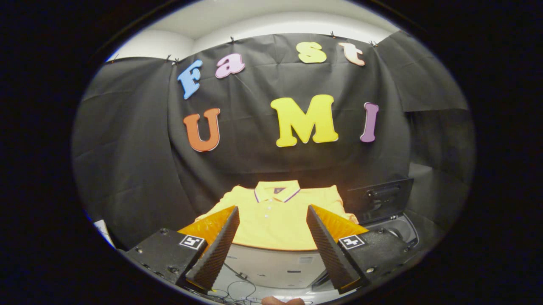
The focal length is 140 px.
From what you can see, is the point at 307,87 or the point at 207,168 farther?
the point at 207,168

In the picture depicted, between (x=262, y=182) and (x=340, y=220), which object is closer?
(x=340, y=220)

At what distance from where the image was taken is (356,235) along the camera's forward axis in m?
0.066

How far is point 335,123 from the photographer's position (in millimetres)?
743

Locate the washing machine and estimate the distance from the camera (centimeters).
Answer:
(382, 199), 40.9 centimeters

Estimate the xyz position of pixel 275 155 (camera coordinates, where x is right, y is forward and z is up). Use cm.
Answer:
(-0.2, 82.1, -0.7)

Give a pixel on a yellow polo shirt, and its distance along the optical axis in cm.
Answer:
(275, 220), 29.8 cm

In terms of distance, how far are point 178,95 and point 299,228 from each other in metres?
1.220

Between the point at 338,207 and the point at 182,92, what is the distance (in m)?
1.249

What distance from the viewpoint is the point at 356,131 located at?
0.738 meters

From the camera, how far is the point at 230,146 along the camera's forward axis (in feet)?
2.767

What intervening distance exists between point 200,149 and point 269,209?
0.767 metres

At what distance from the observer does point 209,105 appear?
2.614 ft

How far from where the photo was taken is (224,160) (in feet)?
2.867

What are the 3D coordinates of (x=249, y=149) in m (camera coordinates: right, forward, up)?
(-0.161, 0.833, 0.034)

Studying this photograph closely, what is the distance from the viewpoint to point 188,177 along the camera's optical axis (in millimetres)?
922

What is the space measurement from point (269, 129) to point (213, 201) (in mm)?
798

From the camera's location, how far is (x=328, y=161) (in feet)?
2.646

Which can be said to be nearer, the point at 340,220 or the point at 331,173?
the point at 340,220
